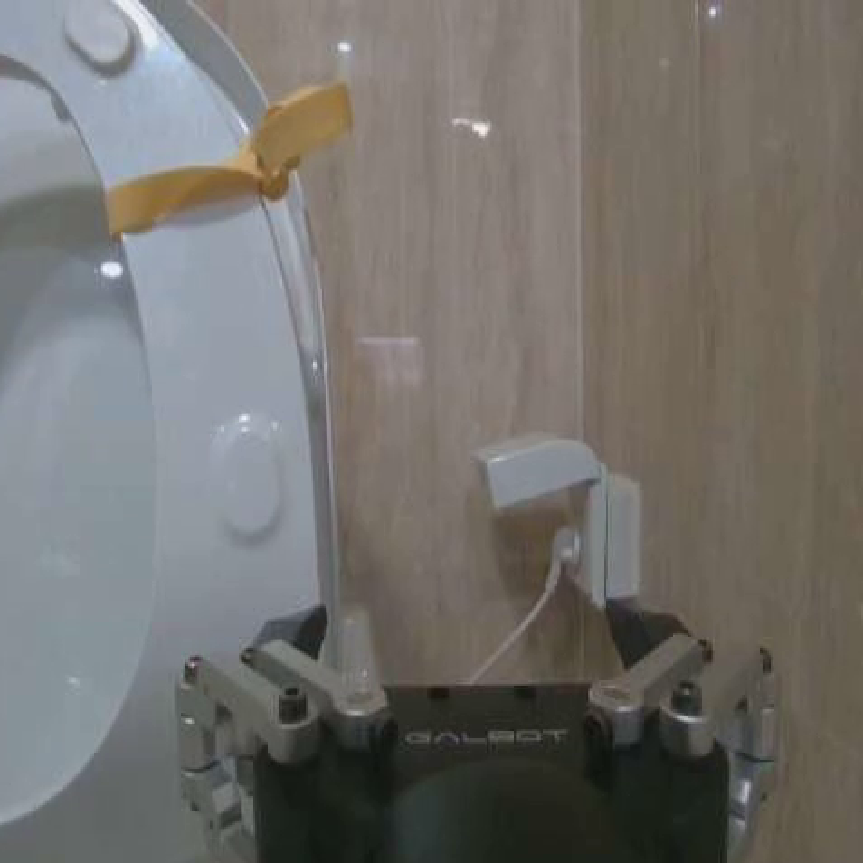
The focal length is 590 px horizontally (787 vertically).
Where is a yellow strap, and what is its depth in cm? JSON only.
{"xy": [310, 116], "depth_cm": 31.4}
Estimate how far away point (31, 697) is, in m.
0.36
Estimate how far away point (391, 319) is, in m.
0.69
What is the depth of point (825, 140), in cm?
39.5
